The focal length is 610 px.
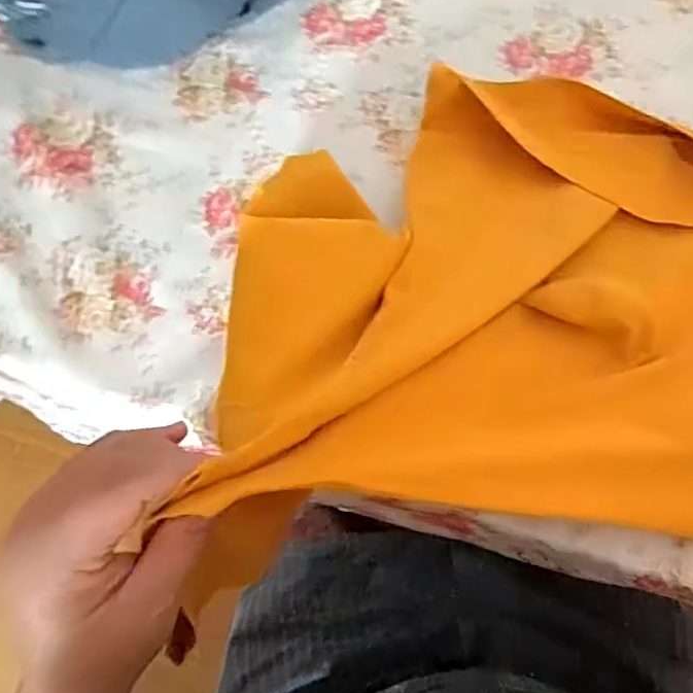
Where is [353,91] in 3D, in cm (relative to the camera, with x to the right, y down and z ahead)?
(1.2, -21.2, 53.9)

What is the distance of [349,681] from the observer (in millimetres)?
523

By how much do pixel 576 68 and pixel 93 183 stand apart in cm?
40.5

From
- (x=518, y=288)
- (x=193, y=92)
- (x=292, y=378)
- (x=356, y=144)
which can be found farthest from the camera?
(x=193, y=92)

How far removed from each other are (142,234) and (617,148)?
366 millimetres

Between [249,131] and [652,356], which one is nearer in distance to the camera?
[652,356]

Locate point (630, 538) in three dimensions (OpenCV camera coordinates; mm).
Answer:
(177, 119, 348)

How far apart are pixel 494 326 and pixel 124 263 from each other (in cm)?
29.3

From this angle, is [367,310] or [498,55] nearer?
[367,310]

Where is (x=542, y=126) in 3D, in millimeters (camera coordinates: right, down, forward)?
(148, -164, 448)

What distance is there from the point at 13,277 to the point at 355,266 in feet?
0.919

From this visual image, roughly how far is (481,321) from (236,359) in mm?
149

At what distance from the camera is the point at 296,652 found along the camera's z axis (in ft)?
1.828

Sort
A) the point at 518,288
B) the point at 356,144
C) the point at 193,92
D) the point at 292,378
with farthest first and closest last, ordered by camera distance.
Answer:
the point at 193,92
the point at 356,144
the point at 518,288
the point at 292,378

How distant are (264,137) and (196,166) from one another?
0.193ft

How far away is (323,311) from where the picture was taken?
38.1 centimetres

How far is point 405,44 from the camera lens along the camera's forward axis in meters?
0.545

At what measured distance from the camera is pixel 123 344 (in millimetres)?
486

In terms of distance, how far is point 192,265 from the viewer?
1.632 feet

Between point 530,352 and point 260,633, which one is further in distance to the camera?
point 260,633

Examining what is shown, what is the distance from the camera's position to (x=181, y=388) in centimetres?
46.4

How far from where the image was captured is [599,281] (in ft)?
1.297

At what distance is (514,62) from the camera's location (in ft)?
1.695
